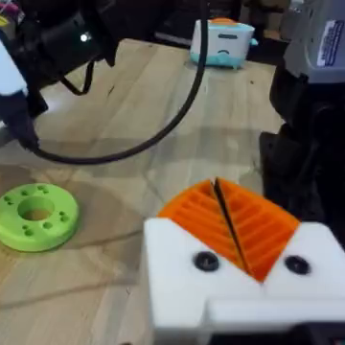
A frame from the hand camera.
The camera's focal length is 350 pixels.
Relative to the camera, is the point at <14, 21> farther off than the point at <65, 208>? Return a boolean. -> true
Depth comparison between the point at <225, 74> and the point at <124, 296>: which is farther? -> point at <225, 74>
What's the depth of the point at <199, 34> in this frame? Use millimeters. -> 821
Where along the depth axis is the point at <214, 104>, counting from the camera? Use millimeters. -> 681
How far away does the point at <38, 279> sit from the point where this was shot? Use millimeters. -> 308
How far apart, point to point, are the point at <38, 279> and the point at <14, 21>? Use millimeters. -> 607
